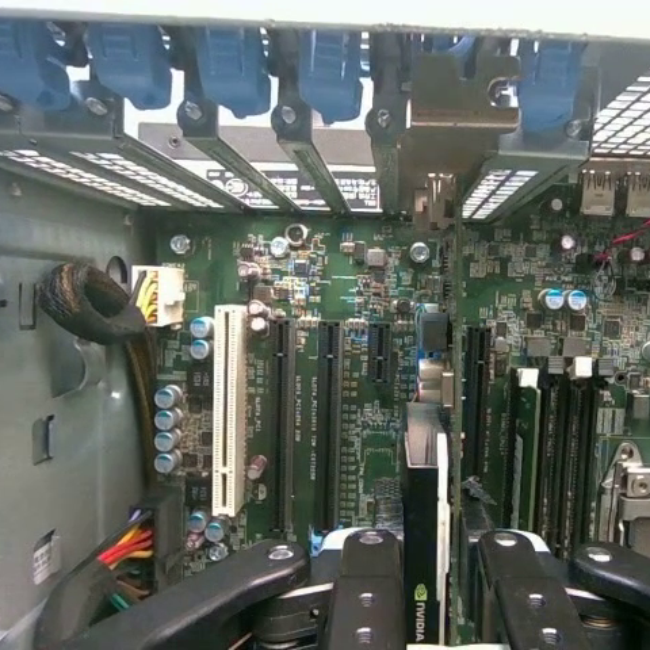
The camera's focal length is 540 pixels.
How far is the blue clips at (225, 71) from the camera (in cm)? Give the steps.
Real size ≈ 1.3 cm
Opposite edges: (199, 77), (265, 63)
Apparent size = √((265 - 199)² + (77 - 63)²) = 67 px
Distance = focal length × real size / apparent size = 540 × 1.3 / 67 = 10.5 cm
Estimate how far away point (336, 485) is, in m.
0.227
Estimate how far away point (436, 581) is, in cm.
13.0
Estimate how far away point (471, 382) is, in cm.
22.3
